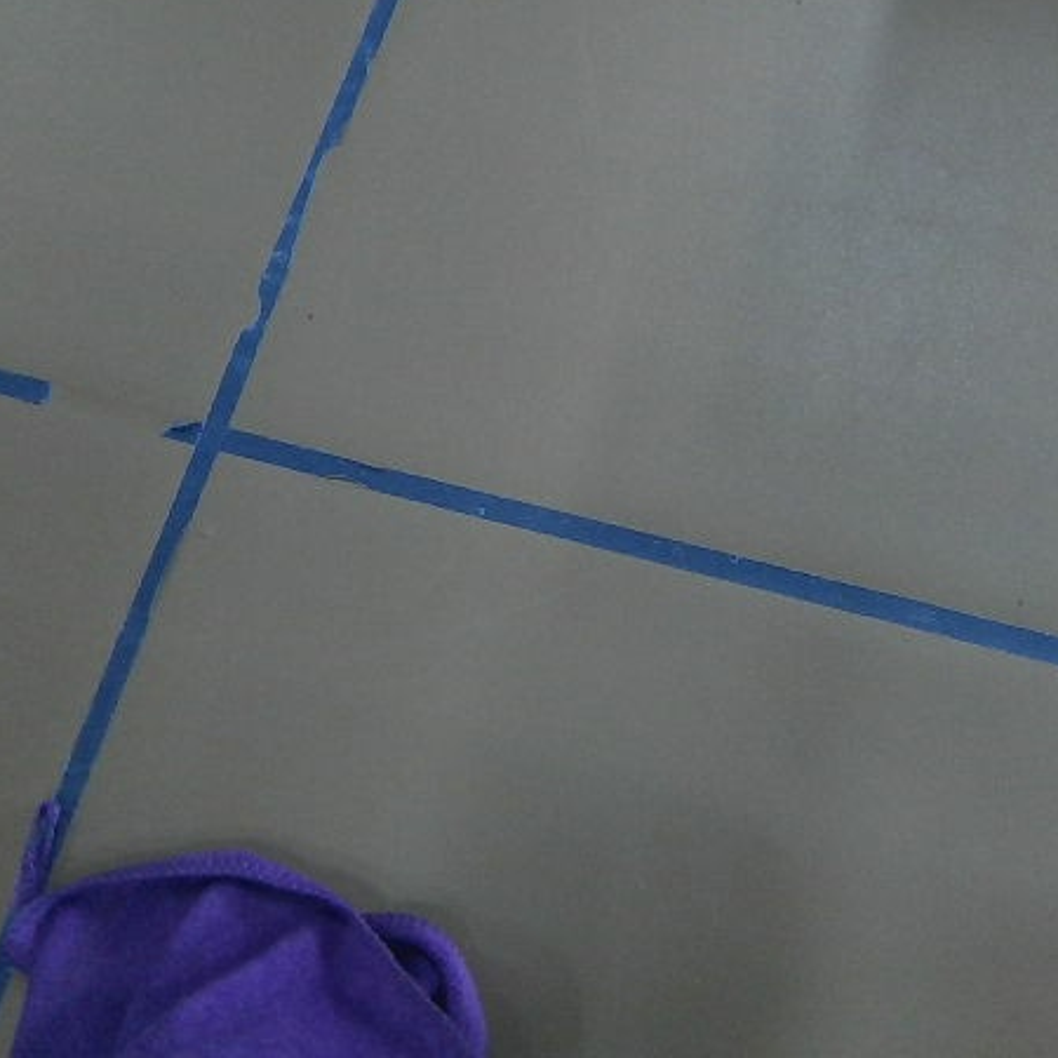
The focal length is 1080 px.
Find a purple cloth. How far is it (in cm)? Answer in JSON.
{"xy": [198, 953], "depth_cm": 37.1}
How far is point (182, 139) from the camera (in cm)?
46.1
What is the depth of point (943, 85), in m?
0.447
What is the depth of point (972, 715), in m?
0.386
